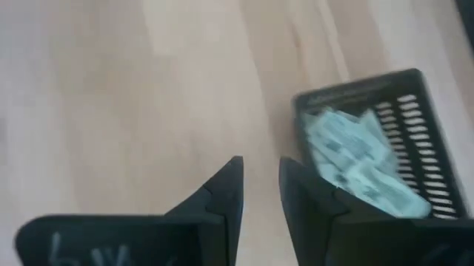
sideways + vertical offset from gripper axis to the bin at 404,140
14.1 centimeters to the right, 2.7 centimeters down.
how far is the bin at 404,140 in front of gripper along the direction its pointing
10.4 centimeters.
